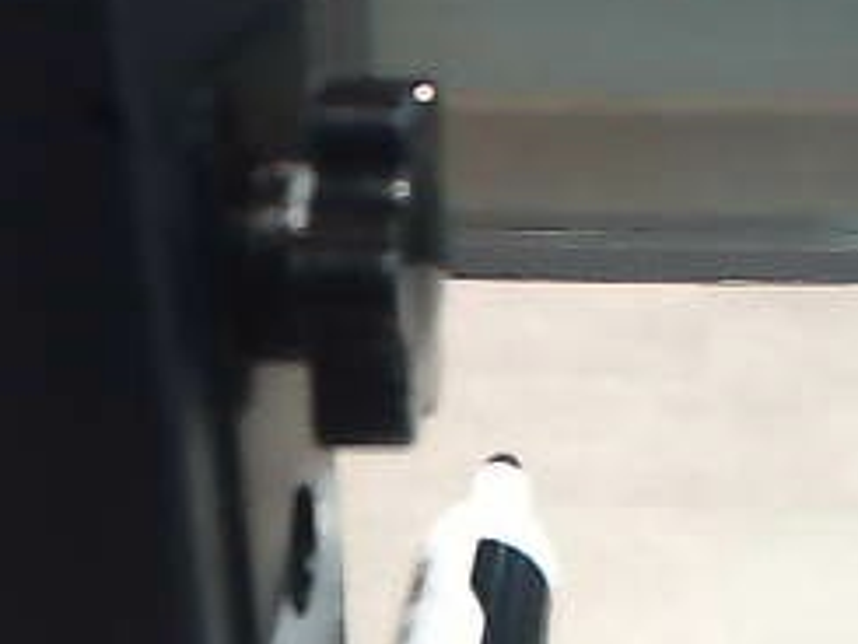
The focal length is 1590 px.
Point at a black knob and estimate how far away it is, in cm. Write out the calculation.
Pixel: (348, 218)
Opposite edges: (346, 78), (346, 442)
Span in the image = 442 - 78 = 364 px
True span: about 2.3 cm
Distance = focal length * true span / span in the image = 1590 * 2.3 / 364 = 10.0 cm
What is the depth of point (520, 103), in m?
2.15
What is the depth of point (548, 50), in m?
2.12
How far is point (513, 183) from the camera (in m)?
2.21
